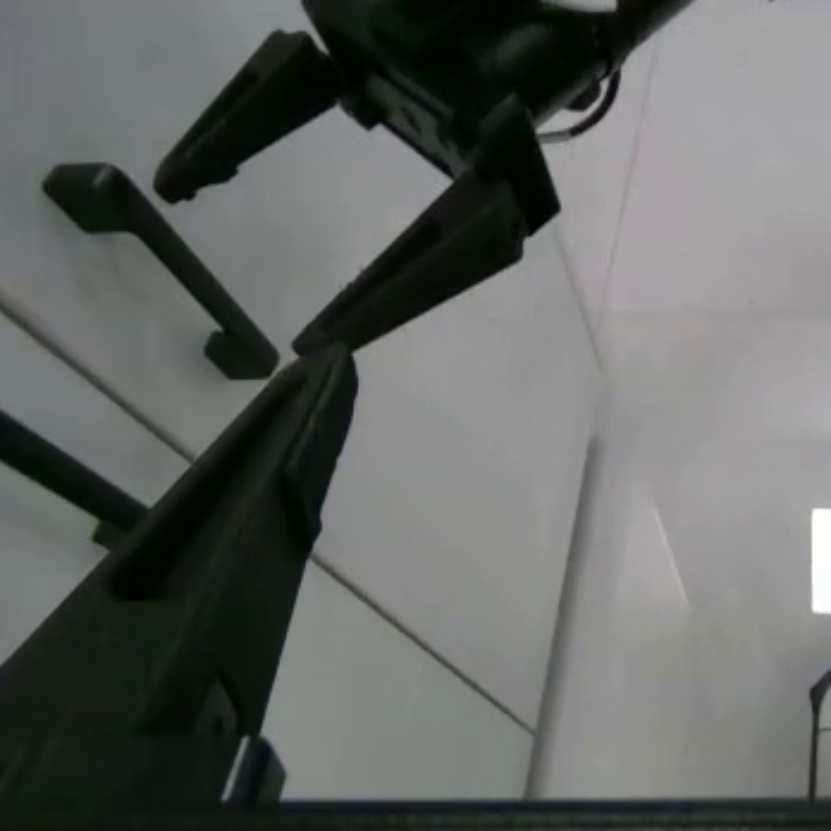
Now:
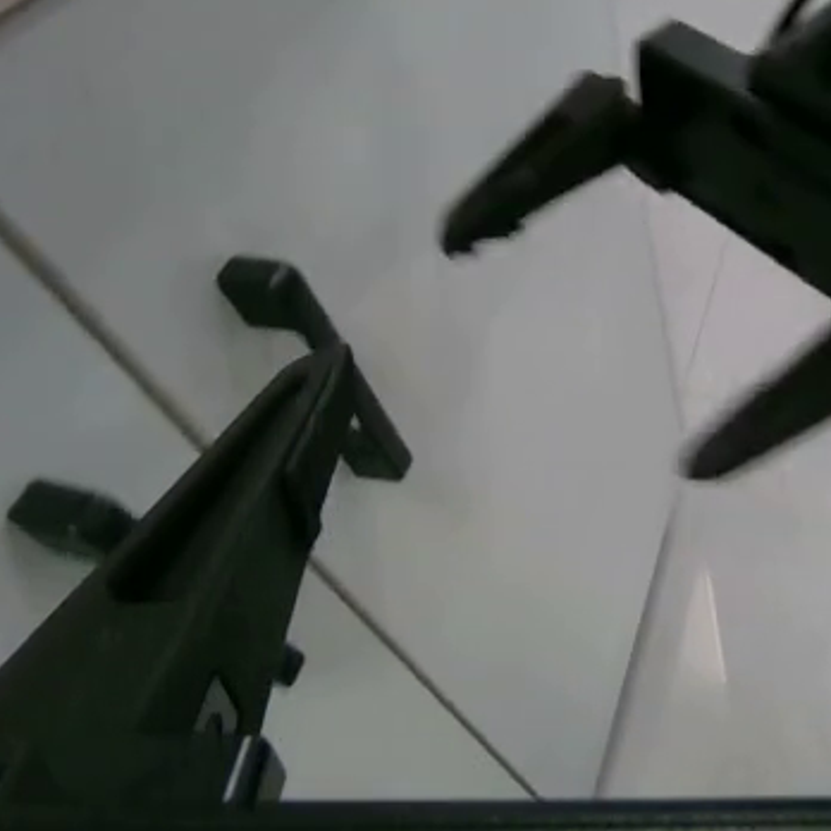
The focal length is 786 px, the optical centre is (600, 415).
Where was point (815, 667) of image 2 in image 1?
[776, 578]
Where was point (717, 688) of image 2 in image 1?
[683, 610]
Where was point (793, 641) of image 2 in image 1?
[753, 556]
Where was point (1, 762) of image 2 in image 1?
on the gripper
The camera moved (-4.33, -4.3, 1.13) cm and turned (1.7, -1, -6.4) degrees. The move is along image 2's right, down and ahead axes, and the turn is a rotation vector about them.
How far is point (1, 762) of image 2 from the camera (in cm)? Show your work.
In image 1: it moves with the camera, so can't triangulate
Depth ≈ 6.3 cm
